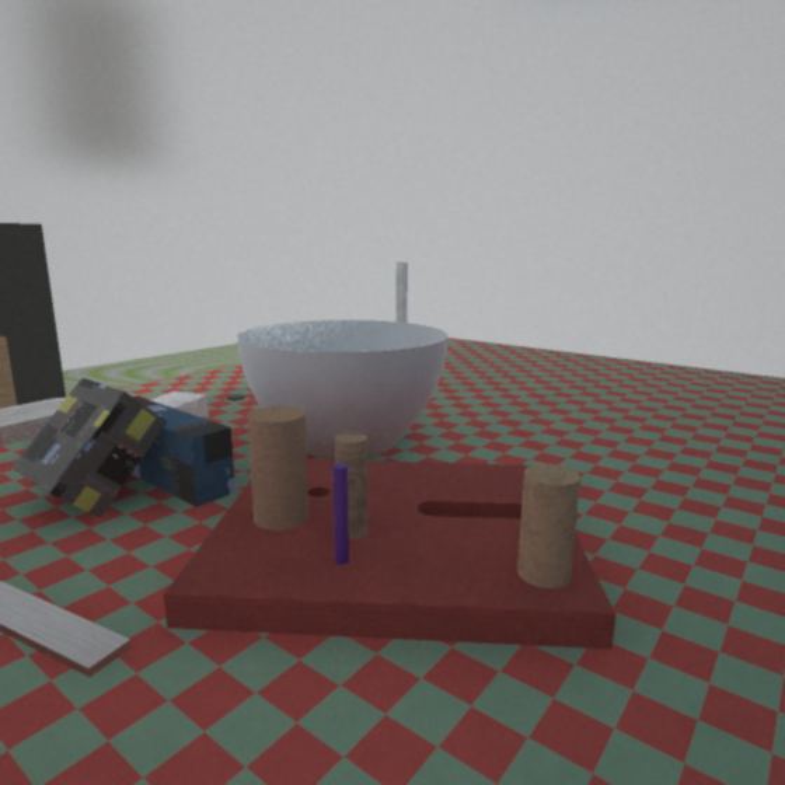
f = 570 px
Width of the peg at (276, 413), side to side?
0.03 m
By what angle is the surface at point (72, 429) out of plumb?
45°
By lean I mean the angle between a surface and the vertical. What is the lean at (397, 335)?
7°
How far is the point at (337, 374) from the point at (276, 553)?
0.15 m
